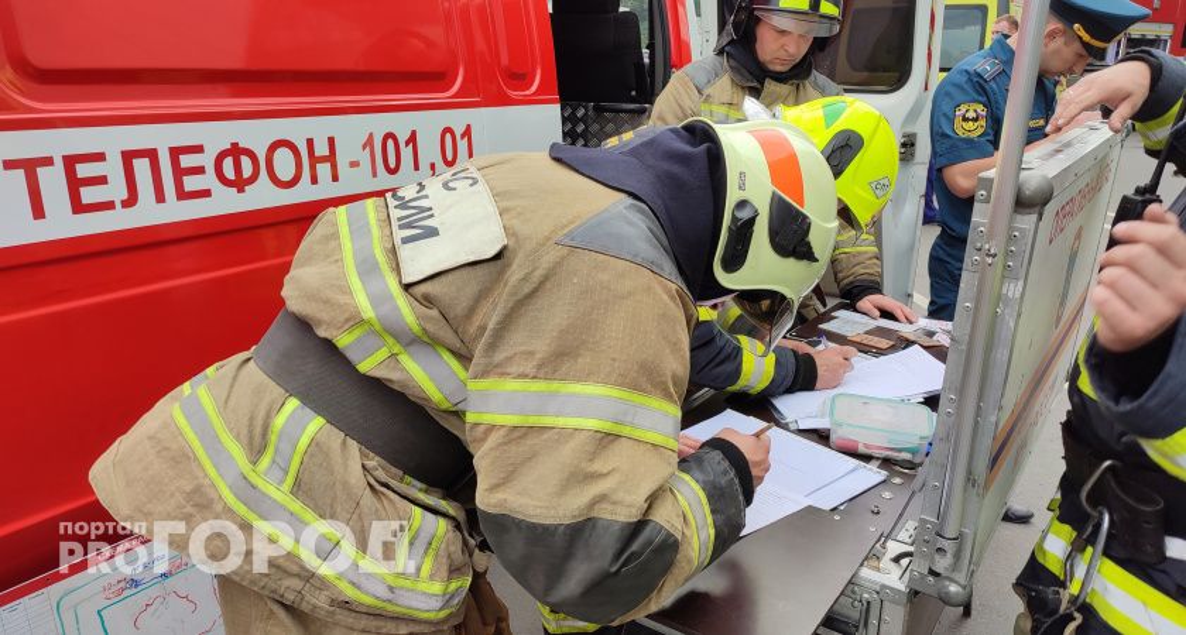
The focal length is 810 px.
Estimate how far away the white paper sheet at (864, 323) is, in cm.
252.4
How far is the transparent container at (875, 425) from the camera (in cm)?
172.7
